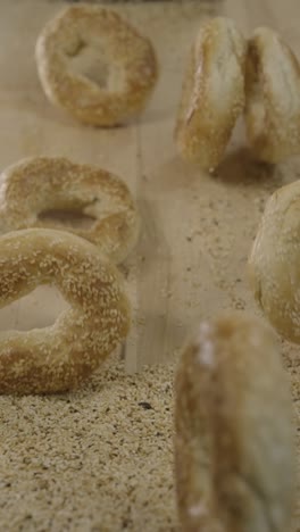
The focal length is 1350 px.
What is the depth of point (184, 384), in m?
0.67
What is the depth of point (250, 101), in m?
0.99
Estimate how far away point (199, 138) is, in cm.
97.2
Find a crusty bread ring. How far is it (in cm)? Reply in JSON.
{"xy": [211, 93], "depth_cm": 95.3}
